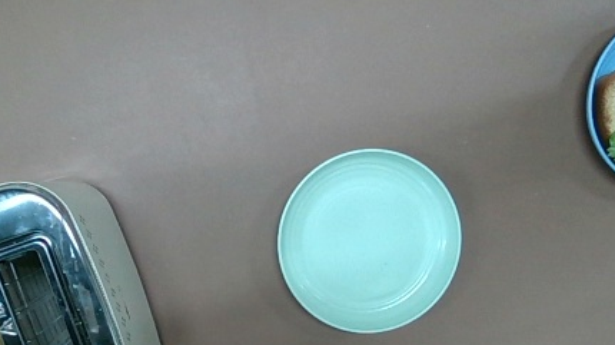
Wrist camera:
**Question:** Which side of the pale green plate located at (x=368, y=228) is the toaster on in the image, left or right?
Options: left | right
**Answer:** left

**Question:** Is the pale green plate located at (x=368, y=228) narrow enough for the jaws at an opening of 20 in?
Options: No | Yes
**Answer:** Yes

